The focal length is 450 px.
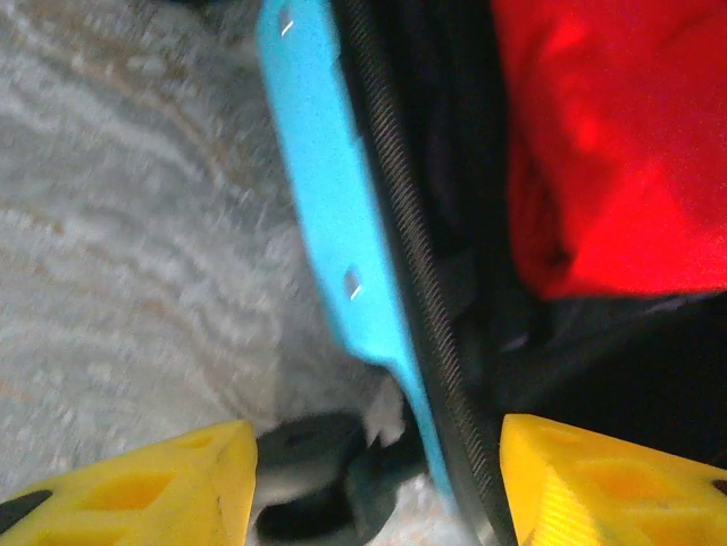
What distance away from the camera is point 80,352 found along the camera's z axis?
188 mm

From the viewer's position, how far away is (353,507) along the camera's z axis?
0.13 m

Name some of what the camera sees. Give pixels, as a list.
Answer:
- black wheel [307,472]

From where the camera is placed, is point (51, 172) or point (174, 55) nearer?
point (51, 172)

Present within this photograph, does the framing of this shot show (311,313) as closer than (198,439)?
No

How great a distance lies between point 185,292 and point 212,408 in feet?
0.18

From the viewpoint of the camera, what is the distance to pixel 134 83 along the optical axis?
0.21 m

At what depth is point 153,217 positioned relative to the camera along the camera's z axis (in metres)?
0.20

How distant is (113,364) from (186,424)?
1.64 inches

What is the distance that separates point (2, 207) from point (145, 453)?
0.552 feet

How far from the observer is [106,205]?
198mm

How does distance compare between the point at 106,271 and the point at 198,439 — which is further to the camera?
the point at 106,271

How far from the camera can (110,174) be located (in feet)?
0.66

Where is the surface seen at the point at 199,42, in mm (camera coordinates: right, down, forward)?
(-85, -115, 220)

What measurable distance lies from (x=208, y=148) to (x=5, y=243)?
94 mm

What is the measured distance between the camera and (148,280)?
20.1 centimetres

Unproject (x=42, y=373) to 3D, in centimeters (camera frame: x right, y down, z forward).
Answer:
(-13.5, 4.1, 18.3)

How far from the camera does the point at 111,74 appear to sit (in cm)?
20.4
